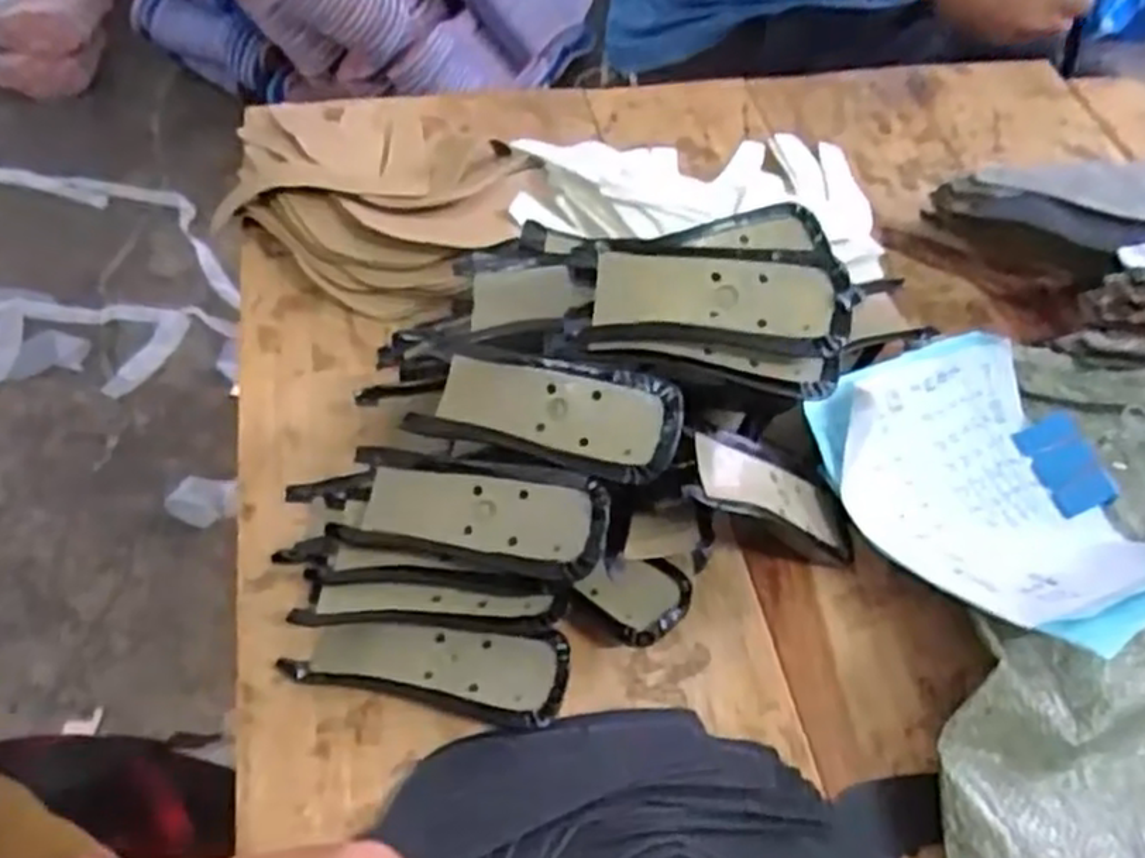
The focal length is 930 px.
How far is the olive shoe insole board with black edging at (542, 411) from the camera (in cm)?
39.7
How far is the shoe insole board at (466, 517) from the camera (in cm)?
39.3
